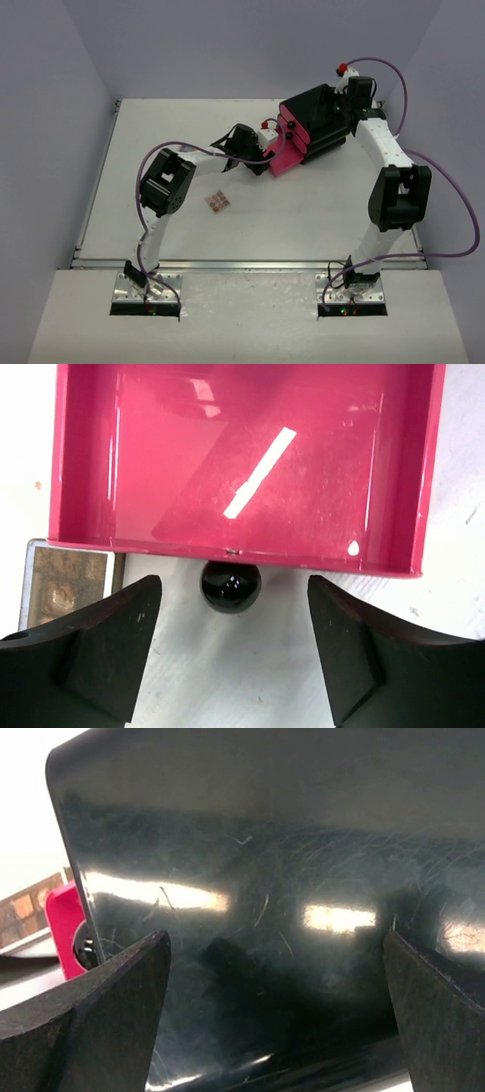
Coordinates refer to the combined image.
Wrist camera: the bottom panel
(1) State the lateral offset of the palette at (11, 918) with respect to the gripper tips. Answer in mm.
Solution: 234 mm to the left
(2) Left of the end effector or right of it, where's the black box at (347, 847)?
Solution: Right
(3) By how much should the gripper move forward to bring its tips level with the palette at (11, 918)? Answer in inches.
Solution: 6.0 in
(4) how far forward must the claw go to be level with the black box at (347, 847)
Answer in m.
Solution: 0.026 m
